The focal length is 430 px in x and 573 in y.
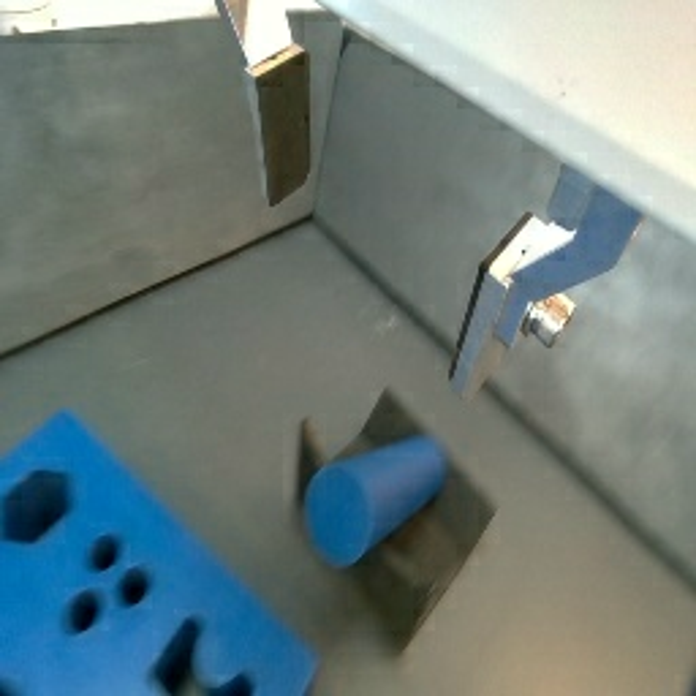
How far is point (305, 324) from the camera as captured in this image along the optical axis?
1.561 ft

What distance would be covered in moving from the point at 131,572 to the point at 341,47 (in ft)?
1.917

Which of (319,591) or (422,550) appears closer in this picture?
(319,591)

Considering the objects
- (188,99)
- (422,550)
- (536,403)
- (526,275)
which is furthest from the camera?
(188,99)

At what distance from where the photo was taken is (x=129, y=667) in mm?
226

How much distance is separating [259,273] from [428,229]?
0.207 m

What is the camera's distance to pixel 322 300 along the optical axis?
503mm

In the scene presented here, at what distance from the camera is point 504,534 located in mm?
360

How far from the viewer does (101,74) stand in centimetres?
43.8

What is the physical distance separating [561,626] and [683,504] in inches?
5.86

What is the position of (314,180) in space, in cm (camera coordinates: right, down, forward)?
(-3.6, -17.8, 59.2)

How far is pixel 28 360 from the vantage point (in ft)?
1.292

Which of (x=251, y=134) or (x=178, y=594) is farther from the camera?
(x=251, y=134)

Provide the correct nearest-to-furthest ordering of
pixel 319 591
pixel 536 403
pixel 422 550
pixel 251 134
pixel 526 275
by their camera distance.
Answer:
pixel 526 275
pixel 319 591
pixel 422 550
pixel 536 403
pixel 251 134

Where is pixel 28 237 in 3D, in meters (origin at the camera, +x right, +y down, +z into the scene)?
(-0.295, -0.080, 0.399)

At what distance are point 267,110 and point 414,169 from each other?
17.02 inches

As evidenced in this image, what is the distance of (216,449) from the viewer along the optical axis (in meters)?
0.368

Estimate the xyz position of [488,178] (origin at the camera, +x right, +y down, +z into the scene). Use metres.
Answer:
(0.171, -0.150, 0.489)

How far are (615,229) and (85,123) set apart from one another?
19.27 inches

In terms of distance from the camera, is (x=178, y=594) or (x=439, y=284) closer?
(x=178, y=594)

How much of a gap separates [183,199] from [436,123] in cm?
31.3

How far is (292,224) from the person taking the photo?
0.579 m

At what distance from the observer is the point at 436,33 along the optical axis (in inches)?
3.01
